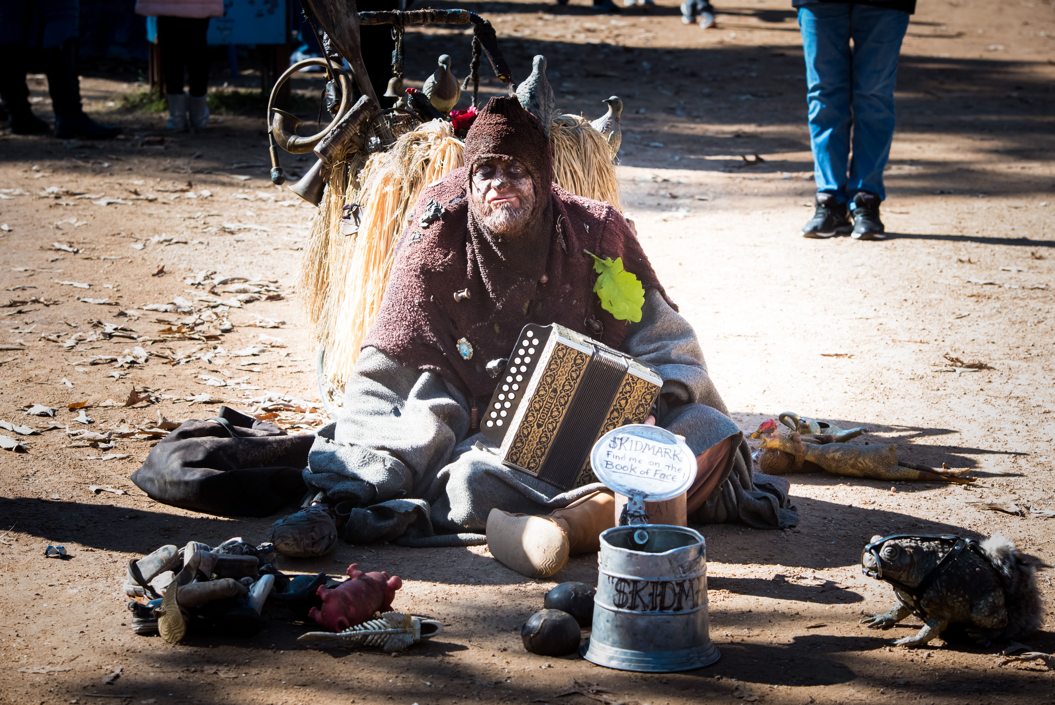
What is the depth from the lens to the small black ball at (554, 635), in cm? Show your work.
Edge pixels: (521, 632), (580, 632)
Real size across the line of sight ≈ 16.2 cm
Size in the image = 580 - 521 = 59 px
Focal length ≈ 2010 px
Distance = focal length * real size / size in the image = 2010 * 16.2 / 59 = 551.9 cm
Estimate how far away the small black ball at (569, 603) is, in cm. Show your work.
Edge pixels: (543, 604), (593, 604)
Real size across the line of sight ≈ 14.5 cm
Size in the image = 593 - 543 = 50 px
Distance = focal length * real size / size in the image = 2010 * 14.5 / 50 = 582.9 cm
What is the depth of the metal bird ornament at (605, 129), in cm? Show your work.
Edge pixels: (614, 95), (612, 158)
Real size across the line of sight ≈ 29.7 cm
Size in the image = sqrt((614 - 612)^2 + (158 - 95)^2) = 63 px
Distance = focal length * real size / size in the image = 2010 * 29.7 / 63 = 947.6 cm
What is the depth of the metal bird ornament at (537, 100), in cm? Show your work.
Edge pixels: (533, 58), (549, 134)
Real size across the line of sight ≈ 30.0 cm
Size in the image = sqrt((549 - 533)^2 + (134 - 58)^2) = 78 px
Distance = focal length * real size / size in the image = 2010 * 30.0 / 78 = 773.1 cm
